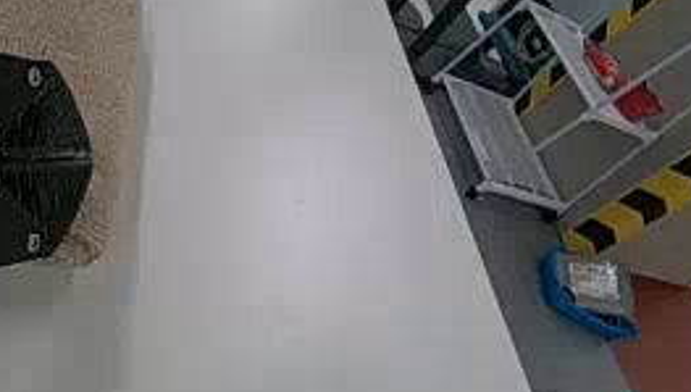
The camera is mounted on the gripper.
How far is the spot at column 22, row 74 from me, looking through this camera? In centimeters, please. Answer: The spot at column 22, row 74 lies at roughly 16.0 centimeters from the camera.
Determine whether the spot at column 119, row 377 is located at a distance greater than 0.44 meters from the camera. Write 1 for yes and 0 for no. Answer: 0
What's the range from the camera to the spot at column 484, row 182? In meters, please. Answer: The z-distance from the camera to the spot at column 484, row 182 is 1.986 meters.
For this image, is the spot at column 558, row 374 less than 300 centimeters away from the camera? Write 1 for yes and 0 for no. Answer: 1
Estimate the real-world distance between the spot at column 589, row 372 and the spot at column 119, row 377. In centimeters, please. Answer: The straight-line distance between the spot at column 589, row 372 and the spot at column 119, row 377 is 187.8 centimeters.
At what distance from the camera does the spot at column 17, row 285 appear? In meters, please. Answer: In camera coordinates, the spot at column 17, row 285 has a depth of 0.196 meters.
